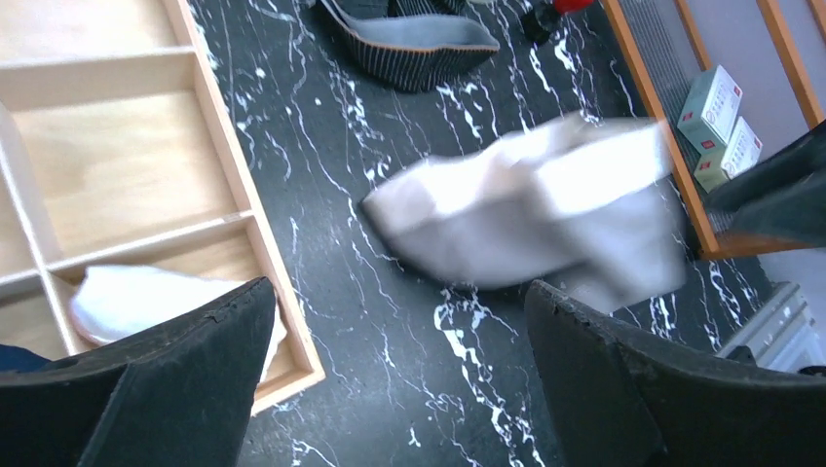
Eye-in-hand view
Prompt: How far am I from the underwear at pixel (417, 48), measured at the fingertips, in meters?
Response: Roughly 0.280 m.

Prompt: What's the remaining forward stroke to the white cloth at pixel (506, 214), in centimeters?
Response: 11.5 cm in the pointing direction.

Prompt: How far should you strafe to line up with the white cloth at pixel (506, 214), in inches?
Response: 2.8 in to the right, approximately.

